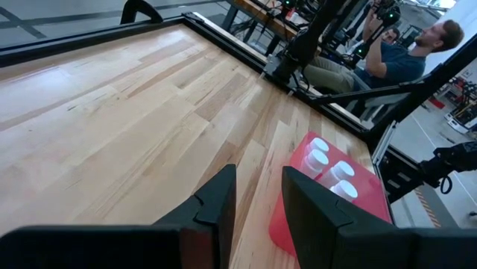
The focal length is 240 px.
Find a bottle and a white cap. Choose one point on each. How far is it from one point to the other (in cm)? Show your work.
Bottle: at (314, 164), depth ≈ 43.3 cm
White cap: at (343, 170), depth ≈ 44.7 cm
Offset in the image plane ≈ 6.2 cm
Depth offset = 44.7 - 43.3 = 1.4 cm
Straight-line distance = √(offset in the image plane² + depth offset²) = √(6.2² + 1.4²) = 6.4 cm
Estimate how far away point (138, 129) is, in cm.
37.6
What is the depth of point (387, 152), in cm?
81.2
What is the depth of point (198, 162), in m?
0.39
